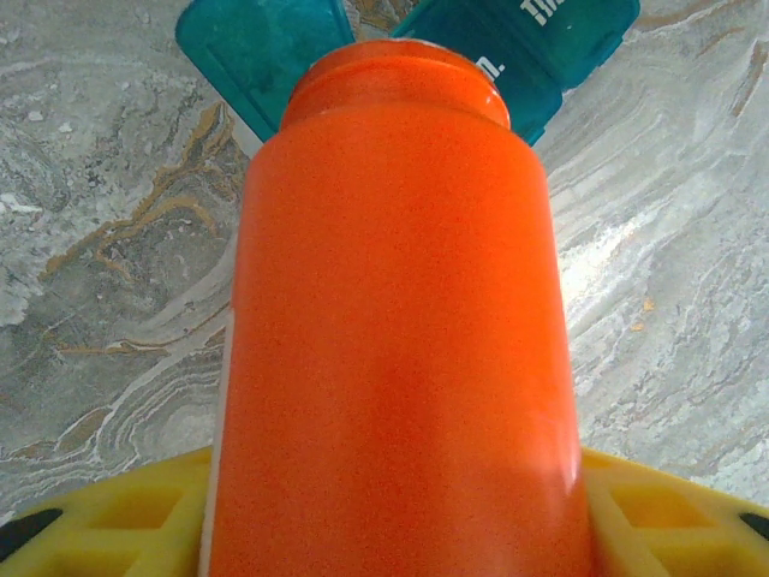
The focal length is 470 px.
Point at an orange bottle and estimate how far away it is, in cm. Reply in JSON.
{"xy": [398, 313], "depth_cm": 5.8}
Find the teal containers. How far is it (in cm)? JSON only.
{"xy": [534, 48], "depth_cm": 10.8}
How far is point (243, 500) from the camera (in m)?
0.057
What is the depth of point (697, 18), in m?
0.141
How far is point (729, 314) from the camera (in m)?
0.156
